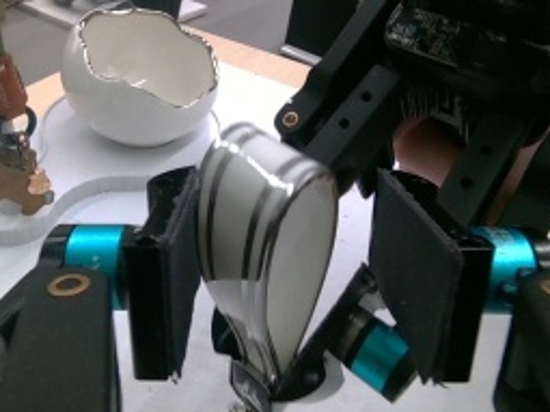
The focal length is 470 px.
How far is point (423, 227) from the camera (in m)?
0.08
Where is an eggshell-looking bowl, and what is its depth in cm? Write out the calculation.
Pixel: (141, 70)
Edges: (61, 77), (216, 77)
Span in pixels = 216 − 61 = 155 px
True span ≈ 13.3 cm
Distance from the camera = focal length × true span ÷ span in pixels = 470 × 13.3 ÷ 155 = 40.3 cm
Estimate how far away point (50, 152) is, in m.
0.40
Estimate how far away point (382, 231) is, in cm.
9.7
